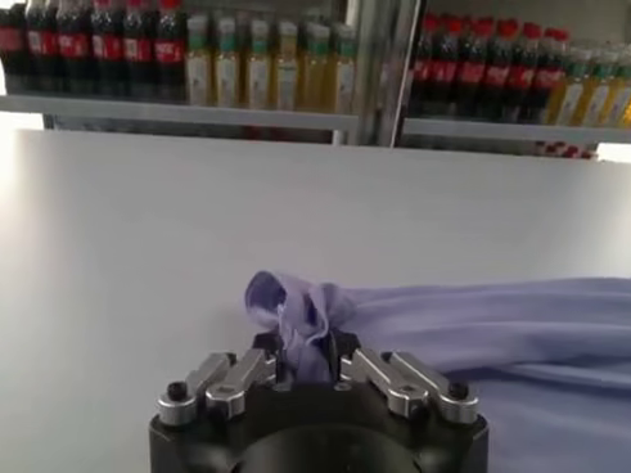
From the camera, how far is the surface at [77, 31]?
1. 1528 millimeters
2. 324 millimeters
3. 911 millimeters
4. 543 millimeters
3
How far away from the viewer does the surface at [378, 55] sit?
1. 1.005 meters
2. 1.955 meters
1
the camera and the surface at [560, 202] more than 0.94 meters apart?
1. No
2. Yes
1
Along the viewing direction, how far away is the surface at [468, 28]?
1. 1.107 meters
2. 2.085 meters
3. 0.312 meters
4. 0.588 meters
1
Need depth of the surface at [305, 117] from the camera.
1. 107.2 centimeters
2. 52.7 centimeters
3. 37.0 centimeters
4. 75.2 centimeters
1
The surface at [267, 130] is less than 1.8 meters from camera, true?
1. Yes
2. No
1
